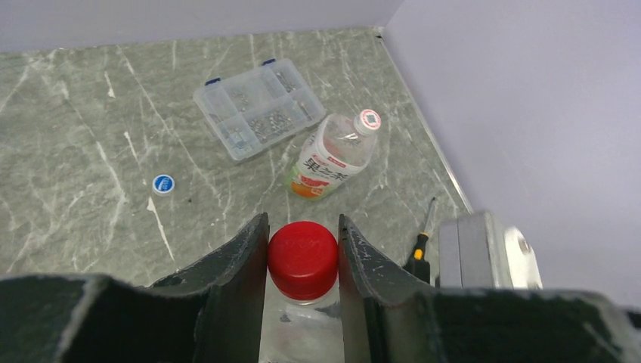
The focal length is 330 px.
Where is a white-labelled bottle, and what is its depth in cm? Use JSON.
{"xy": [332, 155], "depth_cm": 43.3}
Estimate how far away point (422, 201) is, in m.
0.696
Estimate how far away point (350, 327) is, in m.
0.095
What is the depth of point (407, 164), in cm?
71.3
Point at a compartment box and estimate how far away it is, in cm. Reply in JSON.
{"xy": [256, 106], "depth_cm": 55.6}
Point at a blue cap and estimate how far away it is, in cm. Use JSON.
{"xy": [163, 184], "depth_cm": 48.5}
